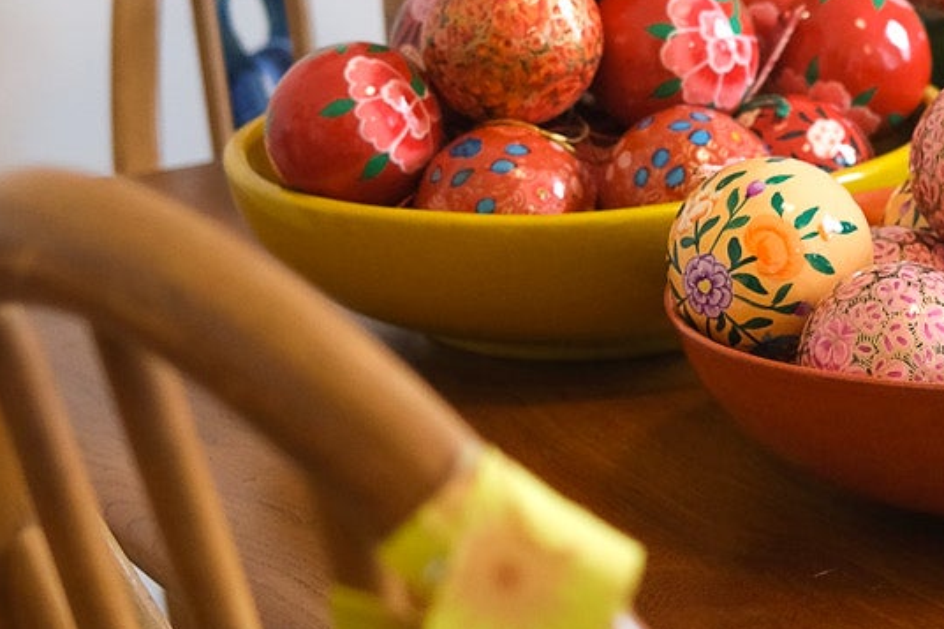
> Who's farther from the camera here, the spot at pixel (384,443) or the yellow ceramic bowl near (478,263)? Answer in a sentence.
From the camera's viewpoint, the farther of the spot at pixel (384,443) and the yellow ceramic bowl near (478,263) is the yellow ceramic bowl near (478,263).
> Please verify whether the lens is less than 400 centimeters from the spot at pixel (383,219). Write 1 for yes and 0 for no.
1
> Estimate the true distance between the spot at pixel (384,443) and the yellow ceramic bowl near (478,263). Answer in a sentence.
distance from the spot at pixel (384,443) to the yellow ceramic bowl near (478,263) is roughly 690 millimeters
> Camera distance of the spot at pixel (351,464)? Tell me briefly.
The depth of the spot at pixel (351,464) is 983 millimeters.
